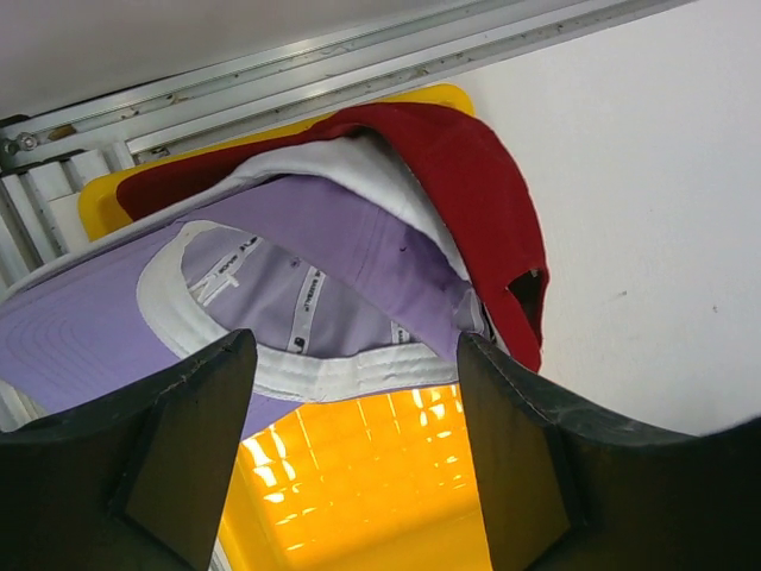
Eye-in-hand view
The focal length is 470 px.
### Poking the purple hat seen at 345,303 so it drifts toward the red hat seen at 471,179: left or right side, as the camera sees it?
left

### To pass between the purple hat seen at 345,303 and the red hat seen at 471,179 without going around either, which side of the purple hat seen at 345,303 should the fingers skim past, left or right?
right

